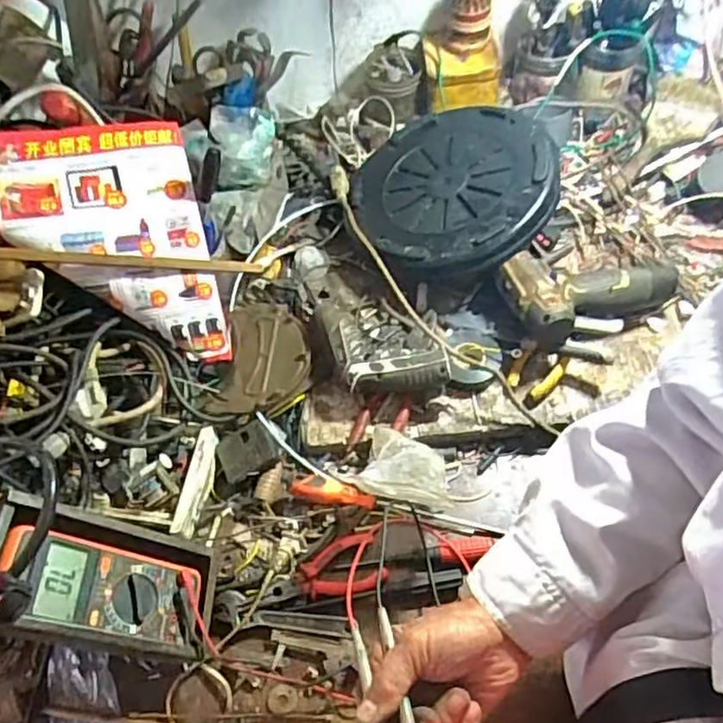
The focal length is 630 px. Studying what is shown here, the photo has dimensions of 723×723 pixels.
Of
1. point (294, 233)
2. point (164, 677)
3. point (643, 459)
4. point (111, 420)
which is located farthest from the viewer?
point (294, 233)

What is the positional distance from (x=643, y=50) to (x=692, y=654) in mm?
791

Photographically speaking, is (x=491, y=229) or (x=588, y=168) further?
(x=588, y=168)

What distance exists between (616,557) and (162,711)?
41.8 cm

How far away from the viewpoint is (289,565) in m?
0.604

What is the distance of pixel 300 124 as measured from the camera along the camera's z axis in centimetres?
94.3

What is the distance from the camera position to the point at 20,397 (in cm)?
60.2

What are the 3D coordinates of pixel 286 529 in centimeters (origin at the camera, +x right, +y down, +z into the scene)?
(-7.7, 17.4, 63.2)

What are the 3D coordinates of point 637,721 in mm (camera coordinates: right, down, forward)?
(172, 225, 370)

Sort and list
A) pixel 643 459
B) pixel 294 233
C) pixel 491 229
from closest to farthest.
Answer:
pixel 643 459, pixel 491 229, pixel 294 233

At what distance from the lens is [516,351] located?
0.683 metres

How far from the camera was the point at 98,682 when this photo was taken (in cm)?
55.0

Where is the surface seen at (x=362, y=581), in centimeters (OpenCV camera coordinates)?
(0.1, 22.0, 60.5)

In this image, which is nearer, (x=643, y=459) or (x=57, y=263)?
(x=643, y=459)

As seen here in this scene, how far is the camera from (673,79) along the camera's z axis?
0.872m

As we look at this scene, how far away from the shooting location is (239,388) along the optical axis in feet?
2.290

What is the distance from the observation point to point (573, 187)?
0.846 m

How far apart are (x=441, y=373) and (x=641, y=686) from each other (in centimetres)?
35.3

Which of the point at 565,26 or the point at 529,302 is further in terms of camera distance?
the point at 565,26

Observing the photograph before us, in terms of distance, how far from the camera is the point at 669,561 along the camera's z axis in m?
0.424

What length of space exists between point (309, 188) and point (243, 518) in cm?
44.7

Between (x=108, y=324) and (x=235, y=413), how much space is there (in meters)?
0.164

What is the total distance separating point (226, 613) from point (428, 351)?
0.336 meters
